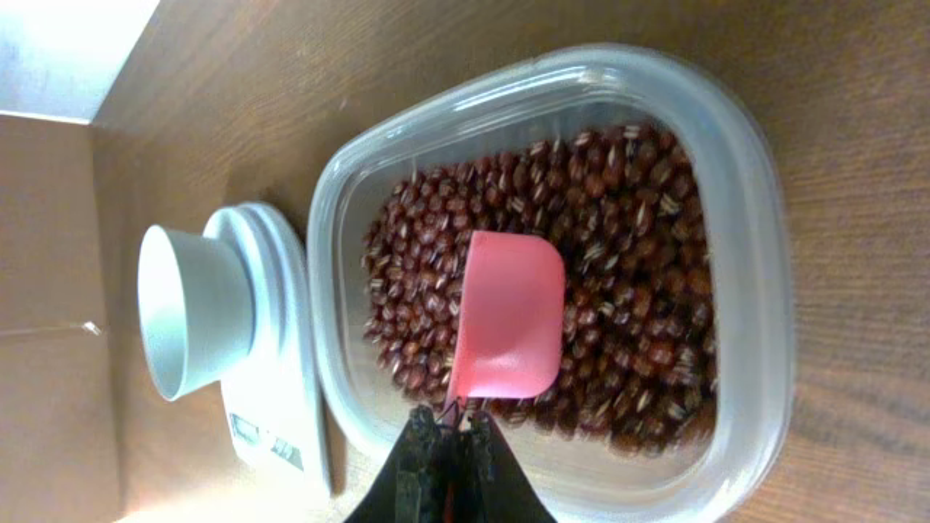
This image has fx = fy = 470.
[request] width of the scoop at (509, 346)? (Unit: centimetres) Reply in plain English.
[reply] In reality, the scoop at (509, 346) is 2.5cm wide.
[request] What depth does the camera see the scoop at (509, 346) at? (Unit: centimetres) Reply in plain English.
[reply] Measured from the camera, the scoop at (509, 346) is 10.8cm away.
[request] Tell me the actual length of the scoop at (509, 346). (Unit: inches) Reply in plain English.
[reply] The overall length of the scoop at (509, 346) works out to 1.5in.
